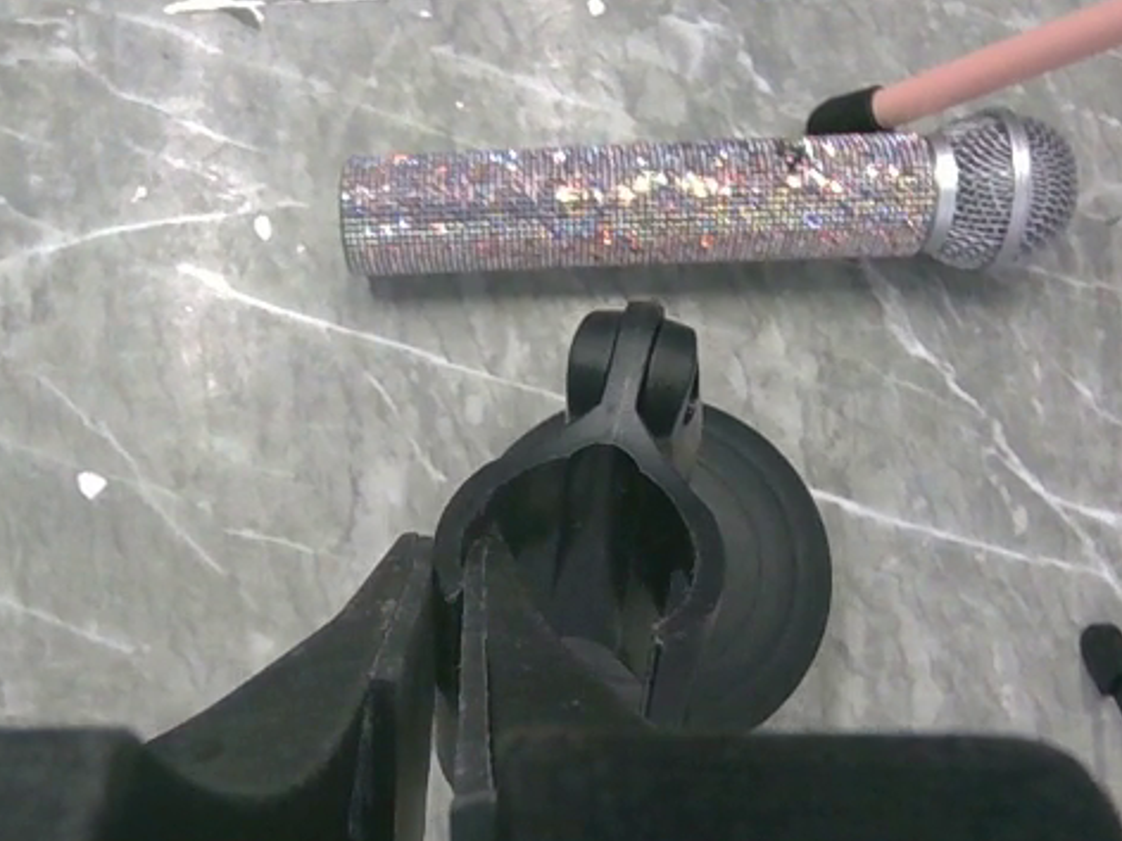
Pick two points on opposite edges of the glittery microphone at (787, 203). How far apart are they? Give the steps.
Actual size ~ 22.5 cm
Edges: (342, 236), (1075, 183)
Apparent size = sqrt((1075 - 342)**2 + (236 - 183)**2) = 735 px
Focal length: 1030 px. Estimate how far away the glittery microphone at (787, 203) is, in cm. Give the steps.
Depth = focal length * actual size / apparent size = 1030 * 22.5 / 735 = 31.5 cm
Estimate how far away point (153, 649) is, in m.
0.346
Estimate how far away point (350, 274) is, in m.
0.360
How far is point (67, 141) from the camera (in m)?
0.368
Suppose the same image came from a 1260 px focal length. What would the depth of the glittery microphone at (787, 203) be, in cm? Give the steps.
Depth = focal length * actual size / apparent size = 1260 * 22.5 / 735 = 38.6 cm
